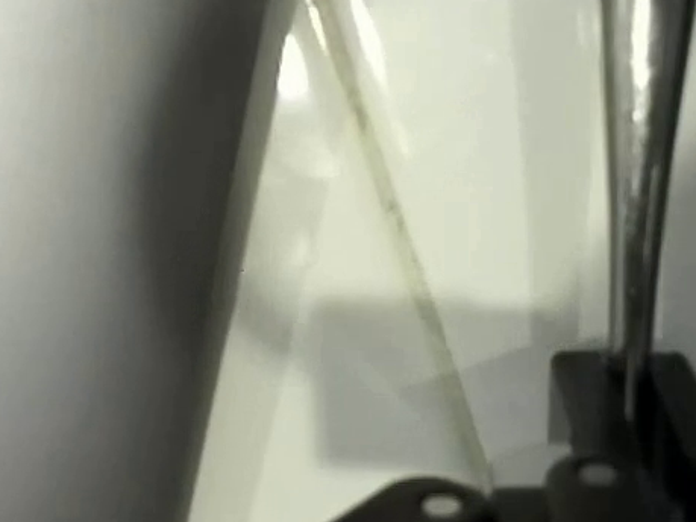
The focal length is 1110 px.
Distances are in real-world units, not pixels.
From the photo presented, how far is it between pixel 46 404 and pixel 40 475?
12mm

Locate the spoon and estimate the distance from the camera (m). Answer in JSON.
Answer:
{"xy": [648, 15], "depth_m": 0.145}

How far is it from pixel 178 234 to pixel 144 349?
0.060ft

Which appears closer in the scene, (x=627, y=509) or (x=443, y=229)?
(x=627, y=509)

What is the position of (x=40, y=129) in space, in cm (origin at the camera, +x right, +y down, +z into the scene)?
(-4.0, -1.7, 14.8)

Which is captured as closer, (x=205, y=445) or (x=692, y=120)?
(x=692, y=120)

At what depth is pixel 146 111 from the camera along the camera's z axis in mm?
152

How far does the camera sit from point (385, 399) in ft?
0.57

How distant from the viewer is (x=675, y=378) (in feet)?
0.50

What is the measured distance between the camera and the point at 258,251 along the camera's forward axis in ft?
0.56

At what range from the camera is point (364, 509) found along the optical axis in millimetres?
120

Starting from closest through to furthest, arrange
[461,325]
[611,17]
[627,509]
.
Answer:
[627,509] → [611,17] → [461,325]

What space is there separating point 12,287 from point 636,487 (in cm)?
8.7

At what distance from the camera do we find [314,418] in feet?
0.58

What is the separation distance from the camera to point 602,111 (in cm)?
15.8

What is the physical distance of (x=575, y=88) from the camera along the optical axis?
158 mm

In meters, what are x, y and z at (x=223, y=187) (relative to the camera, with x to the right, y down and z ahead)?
(-0.018, -0.011, 0.165)

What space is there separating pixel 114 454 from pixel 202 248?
3.4 centimetres
